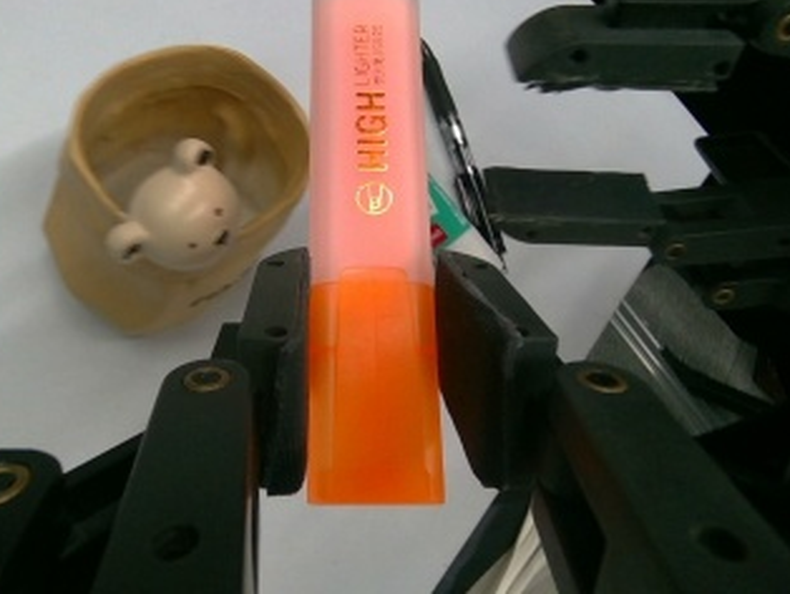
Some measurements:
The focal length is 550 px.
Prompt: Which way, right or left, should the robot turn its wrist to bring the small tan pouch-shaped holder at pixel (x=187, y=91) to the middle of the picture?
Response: Left

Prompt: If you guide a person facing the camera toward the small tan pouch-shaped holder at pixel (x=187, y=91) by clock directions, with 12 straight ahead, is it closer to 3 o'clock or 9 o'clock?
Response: 3 o'clock

